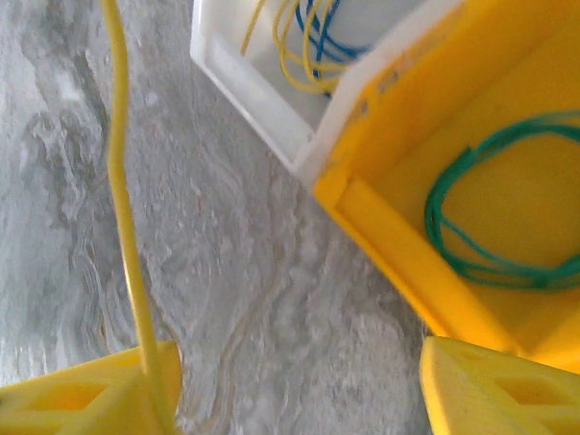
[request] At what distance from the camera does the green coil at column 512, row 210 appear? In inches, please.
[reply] 7.1 inches
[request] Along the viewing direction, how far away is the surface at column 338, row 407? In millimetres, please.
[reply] 190 millimetres
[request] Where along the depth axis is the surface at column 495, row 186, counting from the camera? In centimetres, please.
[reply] 18.3 centimetres
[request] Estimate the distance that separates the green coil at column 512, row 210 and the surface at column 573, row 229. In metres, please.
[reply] 0.027 metres
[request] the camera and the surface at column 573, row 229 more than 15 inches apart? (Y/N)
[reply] N
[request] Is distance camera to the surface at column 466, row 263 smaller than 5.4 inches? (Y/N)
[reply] N
